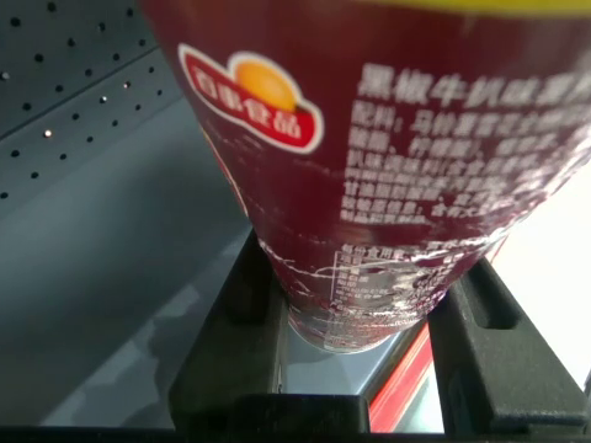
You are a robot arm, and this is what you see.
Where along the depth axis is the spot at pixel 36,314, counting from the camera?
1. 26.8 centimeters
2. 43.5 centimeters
1
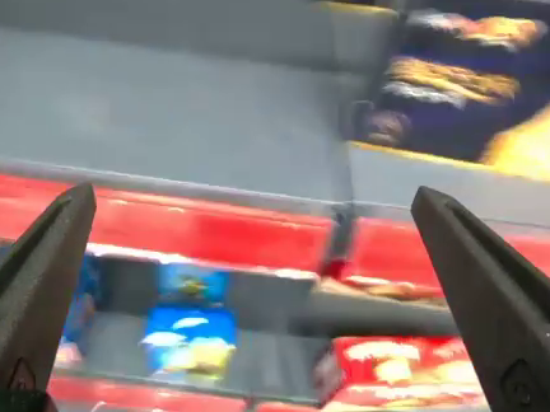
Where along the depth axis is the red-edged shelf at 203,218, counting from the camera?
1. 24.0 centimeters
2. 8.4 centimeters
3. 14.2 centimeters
1
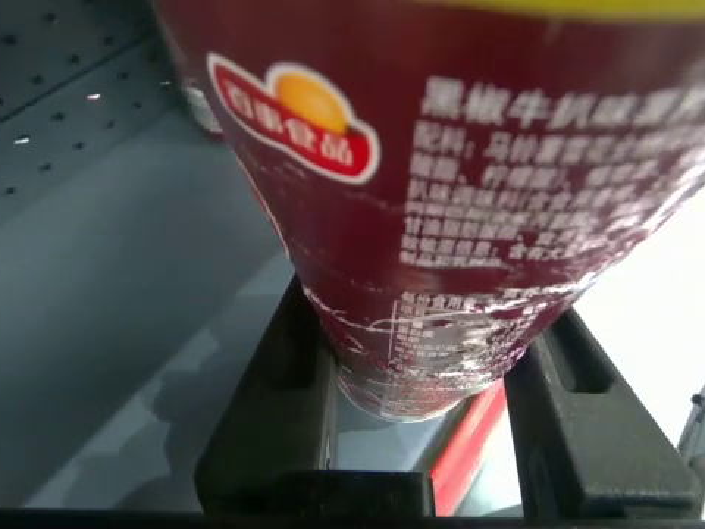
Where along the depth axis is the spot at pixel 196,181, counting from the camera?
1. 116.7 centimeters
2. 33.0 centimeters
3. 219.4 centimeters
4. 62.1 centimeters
2
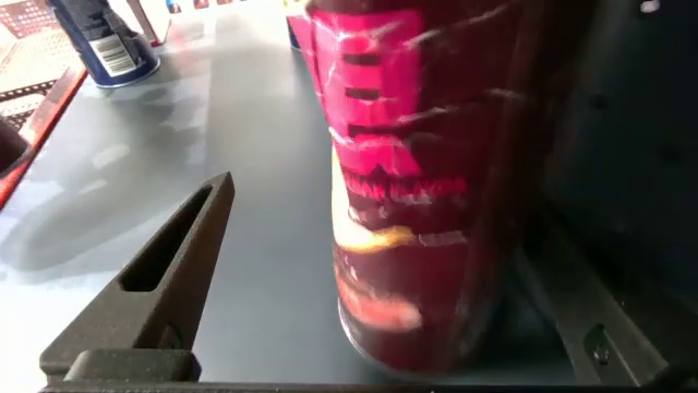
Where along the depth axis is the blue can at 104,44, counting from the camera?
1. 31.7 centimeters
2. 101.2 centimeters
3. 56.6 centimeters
1
